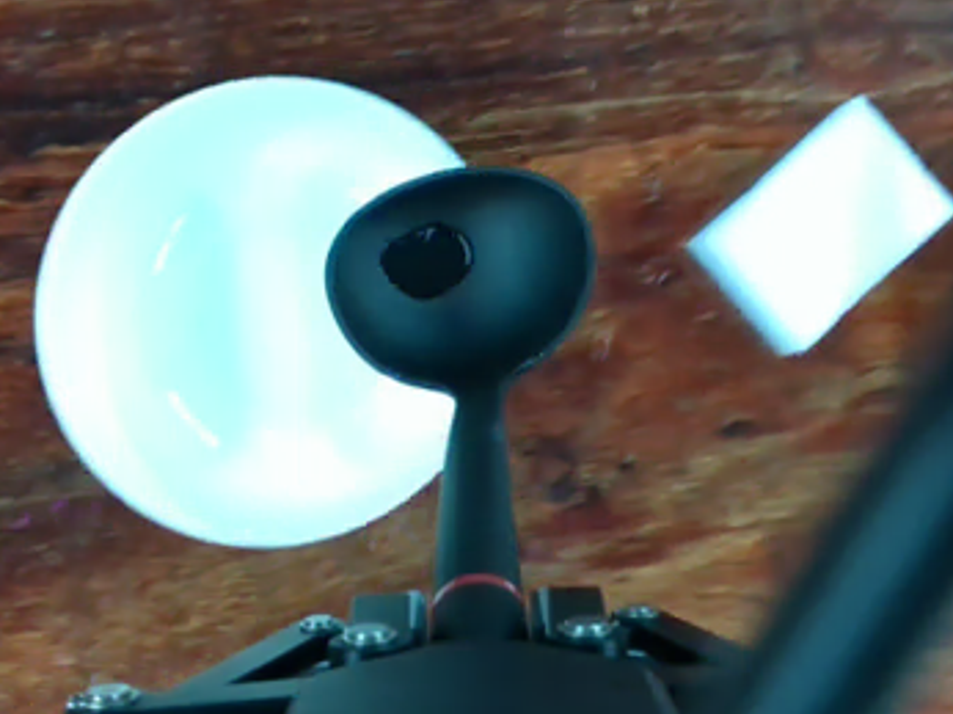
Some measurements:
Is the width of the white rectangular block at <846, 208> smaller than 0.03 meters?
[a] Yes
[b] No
b
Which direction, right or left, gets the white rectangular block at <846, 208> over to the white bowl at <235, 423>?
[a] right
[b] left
b
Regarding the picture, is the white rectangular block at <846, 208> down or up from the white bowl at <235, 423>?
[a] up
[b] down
a
